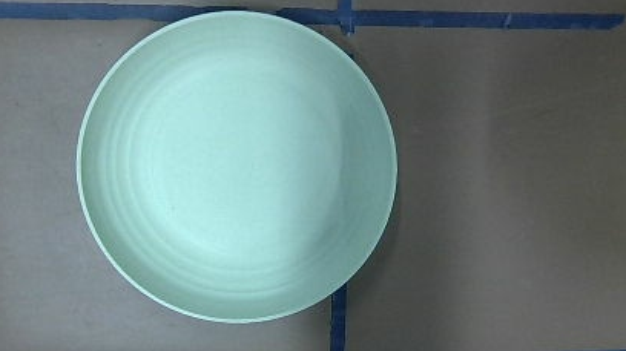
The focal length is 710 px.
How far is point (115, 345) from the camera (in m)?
0.494
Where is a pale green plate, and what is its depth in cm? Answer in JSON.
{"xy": [240, 169], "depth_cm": 47.2}
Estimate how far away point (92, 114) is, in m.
0.436
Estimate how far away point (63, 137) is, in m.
0.463
